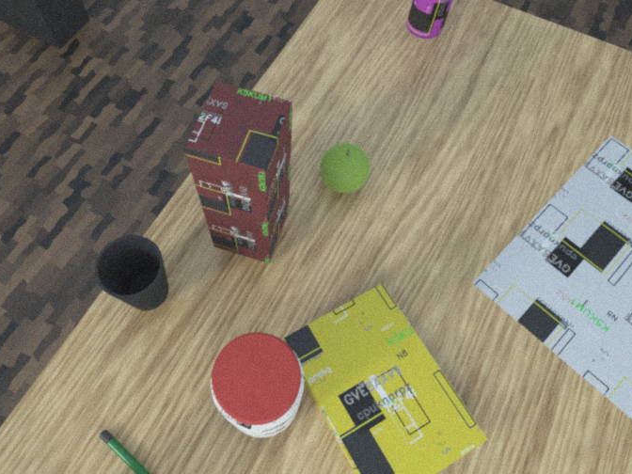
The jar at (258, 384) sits 382 mm from the camera.
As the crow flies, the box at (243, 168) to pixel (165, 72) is 1384 mm.
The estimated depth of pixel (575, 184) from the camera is 649 mm.
